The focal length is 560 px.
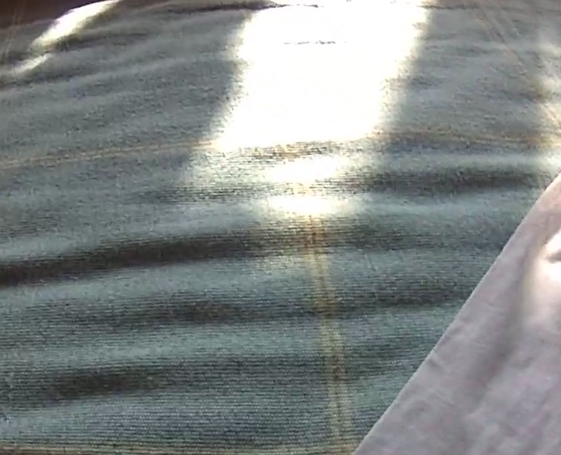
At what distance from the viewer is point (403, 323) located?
0.216 m

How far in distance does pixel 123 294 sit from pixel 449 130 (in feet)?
0.603

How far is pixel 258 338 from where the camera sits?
0.209 meters

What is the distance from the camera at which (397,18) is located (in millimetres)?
353

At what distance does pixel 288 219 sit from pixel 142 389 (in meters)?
0.096

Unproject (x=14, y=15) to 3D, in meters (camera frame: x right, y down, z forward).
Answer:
(-0.188, -0.167, 0.365)

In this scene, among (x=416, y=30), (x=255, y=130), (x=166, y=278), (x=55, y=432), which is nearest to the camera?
(x=55, y=432)

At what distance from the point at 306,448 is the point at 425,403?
0.047m

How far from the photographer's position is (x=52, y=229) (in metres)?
0.241

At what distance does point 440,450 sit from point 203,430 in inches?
3.36

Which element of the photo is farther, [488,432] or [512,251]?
[512,251]

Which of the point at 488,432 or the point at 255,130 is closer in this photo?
the point at 488,432

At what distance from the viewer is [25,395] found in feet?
0.626

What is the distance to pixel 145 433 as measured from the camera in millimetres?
184

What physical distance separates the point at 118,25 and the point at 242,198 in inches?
6.96

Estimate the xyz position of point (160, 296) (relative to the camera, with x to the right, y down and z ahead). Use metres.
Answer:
(-0.048, 0.027, 0.220)

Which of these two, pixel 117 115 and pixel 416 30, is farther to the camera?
pixel 416 30

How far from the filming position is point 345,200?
0.830 feet

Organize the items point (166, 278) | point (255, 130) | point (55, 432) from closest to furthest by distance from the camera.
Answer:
point (55, 432) < point (166, 278) < point (255, 130)

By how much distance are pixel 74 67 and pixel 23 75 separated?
3.3 centimetres

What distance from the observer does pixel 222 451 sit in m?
0.182

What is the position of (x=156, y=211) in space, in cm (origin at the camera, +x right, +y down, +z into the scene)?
(-5.5, -0.8, 24.7)

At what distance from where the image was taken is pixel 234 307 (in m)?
0.217
